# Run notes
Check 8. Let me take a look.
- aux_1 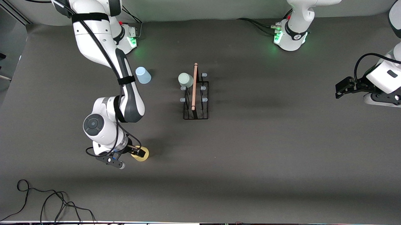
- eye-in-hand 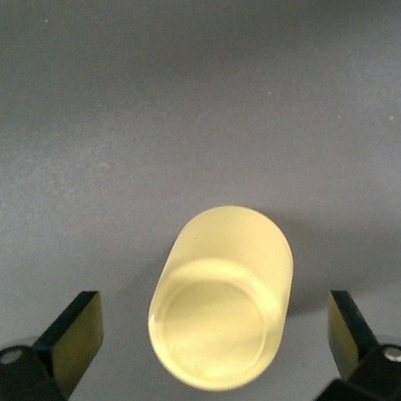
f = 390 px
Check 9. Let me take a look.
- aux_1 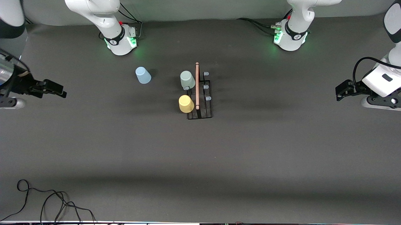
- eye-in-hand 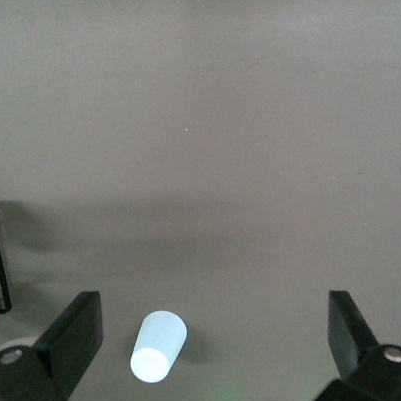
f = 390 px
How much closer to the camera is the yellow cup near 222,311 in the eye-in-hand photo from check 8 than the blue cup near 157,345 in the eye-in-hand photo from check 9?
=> 396 mm
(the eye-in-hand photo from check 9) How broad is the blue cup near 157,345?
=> 66 mm
